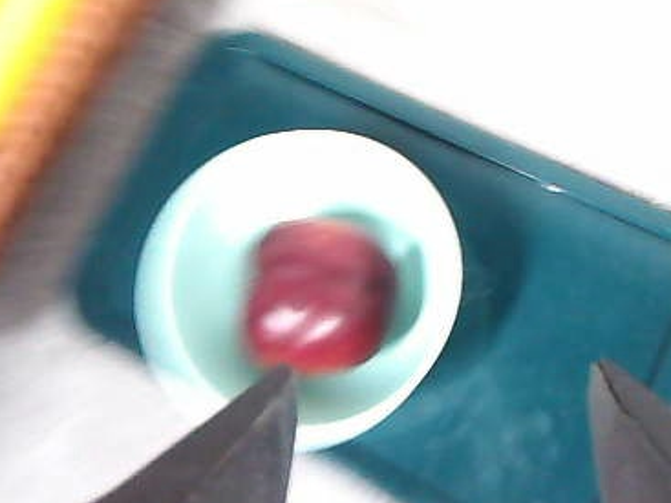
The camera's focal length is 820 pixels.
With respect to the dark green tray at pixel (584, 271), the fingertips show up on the left side of the frame.
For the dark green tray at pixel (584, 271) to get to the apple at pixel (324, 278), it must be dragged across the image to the left.
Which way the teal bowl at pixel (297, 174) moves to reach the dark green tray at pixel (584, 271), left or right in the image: right.
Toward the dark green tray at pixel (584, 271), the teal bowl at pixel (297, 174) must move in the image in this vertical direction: down.
